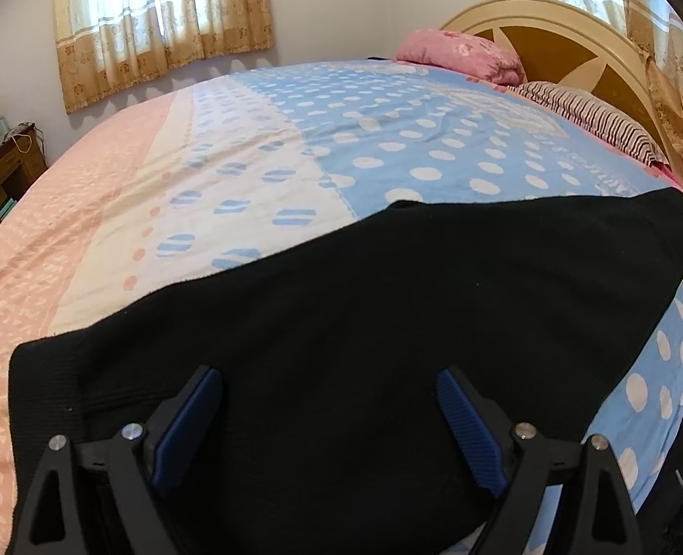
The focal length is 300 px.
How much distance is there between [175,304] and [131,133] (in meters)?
0.60

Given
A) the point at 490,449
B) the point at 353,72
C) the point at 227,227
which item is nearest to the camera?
the point at 490,449

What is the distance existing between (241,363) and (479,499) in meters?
0.11

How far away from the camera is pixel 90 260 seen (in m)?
0.17

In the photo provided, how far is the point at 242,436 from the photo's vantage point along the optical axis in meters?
0.09

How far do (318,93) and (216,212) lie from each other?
1.464 ft

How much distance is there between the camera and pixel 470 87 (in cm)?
70.2

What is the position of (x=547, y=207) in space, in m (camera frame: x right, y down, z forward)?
(0.172, -0.060, 0.200)

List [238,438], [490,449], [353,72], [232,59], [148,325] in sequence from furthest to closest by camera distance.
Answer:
[232,59] → [353,72] → [148,325] → [238,438] → [490,449]

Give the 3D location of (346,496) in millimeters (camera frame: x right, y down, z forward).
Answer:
(3, 73, 79)

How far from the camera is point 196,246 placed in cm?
18.4

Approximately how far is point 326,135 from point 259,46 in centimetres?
192.9

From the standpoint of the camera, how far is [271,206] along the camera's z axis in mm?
216

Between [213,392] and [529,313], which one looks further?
[529,313]

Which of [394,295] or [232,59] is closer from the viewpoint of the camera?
[394,295]

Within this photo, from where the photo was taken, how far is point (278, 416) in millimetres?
98

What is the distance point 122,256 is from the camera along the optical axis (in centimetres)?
17.6

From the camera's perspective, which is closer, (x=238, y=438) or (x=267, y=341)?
(x=238, y=438)

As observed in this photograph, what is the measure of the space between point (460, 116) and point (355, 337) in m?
0.47

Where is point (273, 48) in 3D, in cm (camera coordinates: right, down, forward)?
(-45.6, -164.8, 161.5)

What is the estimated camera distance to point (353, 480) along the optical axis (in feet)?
0.27

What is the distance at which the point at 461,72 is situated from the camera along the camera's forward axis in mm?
919

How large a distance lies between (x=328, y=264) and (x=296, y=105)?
41.8 cm
